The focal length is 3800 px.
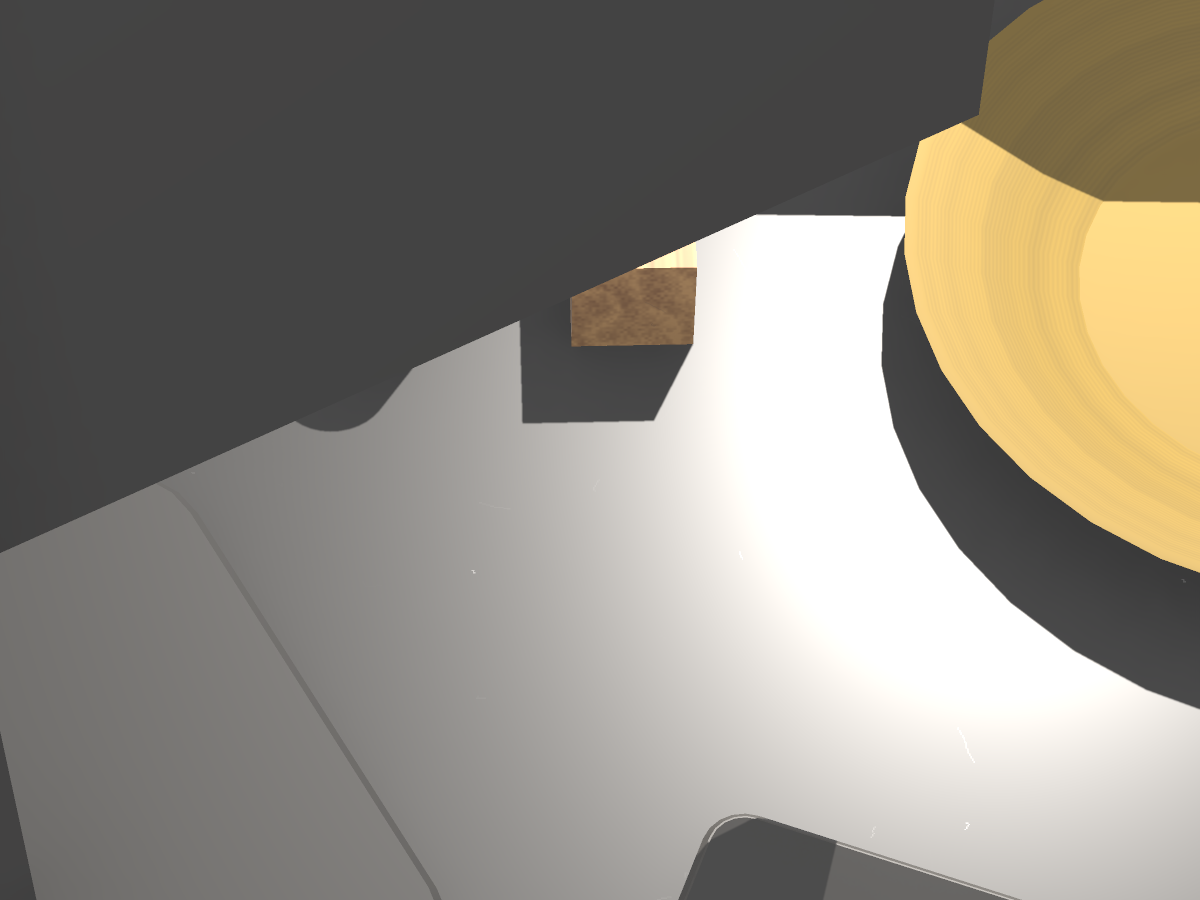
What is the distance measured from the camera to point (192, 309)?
2.450 feet

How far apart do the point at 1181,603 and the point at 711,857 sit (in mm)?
137

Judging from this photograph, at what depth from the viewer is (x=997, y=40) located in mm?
988

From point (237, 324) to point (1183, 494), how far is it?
0.27 m

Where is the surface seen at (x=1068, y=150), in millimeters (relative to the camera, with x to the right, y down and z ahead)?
(121, -78, 984)

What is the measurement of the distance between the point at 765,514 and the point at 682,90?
0.17 m

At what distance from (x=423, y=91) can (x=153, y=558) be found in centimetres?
20.7

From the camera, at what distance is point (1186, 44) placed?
100.2 centimetres

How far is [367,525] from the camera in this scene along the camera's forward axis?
923 millimetres

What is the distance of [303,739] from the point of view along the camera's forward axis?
0.88 meters

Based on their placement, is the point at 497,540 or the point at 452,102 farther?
the point at 497,540

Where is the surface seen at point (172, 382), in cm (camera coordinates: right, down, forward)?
(-8.6, -1.4, 76.1)

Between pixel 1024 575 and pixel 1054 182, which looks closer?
pixel 1024 575

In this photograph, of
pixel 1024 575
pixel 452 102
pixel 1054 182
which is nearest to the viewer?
pixel 452 102

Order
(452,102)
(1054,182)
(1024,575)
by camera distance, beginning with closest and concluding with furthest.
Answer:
(452,102) → (1024,575) → (1054,182)

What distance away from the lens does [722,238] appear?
0.98 meters

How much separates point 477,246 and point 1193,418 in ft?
0.78

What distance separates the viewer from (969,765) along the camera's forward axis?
88.4 centimetres

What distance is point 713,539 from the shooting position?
92.1 cm

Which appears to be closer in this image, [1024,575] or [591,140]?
[591,140]

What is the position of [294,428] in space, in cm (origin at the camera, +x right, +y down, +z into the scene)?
(-7.6, -0.5, 94.0)

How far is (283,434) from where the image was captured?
939 mm

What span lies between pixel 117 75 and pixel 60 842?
0.23 m
